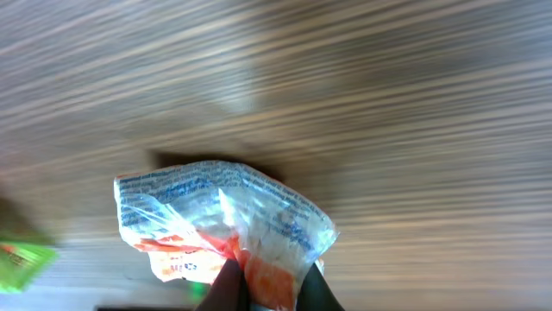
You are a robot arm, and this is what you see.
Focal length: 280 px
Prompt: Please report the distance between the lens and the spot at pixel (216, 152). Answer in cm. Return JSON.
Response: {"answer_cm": 9}

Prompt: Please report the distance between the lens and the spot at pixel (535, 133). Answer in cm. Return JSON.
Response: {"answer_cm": 7}

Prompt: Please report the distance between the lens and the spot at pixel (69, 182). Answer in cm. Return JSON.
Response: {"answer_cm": 11}

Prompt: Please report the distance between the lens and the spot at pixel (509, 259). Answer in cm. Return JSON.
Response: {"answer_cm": 13}

